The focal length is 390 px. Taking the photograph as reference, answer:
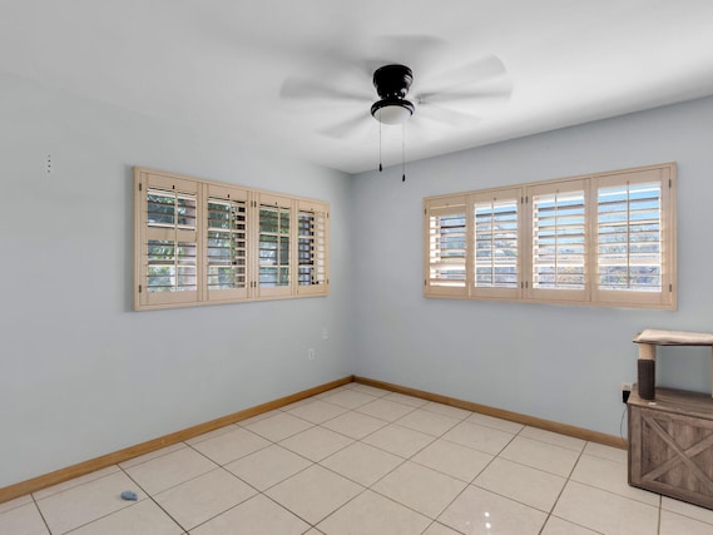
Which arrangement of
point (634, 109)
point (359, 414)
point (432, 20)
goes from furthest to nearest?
1. point (359, 414)
2. point (634, 109)
3. point (432, 20)

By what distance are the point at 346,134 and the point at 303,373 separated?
2.40m

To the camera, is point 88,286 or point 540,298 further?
point 540,298

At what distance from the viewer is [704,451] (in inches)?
86.1

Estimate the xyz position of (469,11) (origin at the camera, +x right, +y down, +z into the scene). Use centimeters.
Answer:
(50, -113, 172)

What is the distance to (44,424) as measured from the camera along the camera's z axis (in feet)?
7.76

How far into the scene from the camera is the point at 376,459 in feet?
9.01

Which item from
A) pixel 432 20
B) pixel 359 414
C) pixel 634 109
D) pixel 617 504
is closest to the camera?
pixel 432 20

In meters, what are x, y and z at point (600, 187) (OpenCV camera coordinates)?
(1.84, -0.60, 2.94)

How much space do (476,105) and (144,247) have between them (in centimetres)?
255

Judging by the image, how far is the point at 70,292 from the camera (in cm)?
248

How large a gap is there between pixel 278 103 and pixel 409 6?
1199 millimetres

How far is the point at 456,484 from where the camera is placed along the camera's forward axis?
2.42 meters

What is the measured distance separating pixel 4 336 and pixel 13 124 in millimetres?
1255

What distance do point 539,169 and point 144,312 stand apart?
10.9ft

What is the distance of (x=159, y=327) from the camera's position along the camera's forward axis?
2.91m

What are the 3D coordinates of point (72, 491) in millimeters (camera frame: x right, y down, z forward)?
(-1718, 1354, 2309)

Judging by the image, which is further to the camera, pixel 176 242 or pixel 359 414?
pixel 359 414

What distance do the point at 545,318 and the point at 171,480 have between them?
9.84ft

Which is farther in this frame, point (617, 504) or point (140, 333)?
point (140, 333)

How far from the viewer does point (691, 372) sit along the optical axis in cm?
262

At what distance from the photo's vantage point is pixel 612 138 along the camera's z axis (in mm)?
2911

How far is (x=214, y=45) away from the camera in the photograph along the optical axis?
76.9 inches
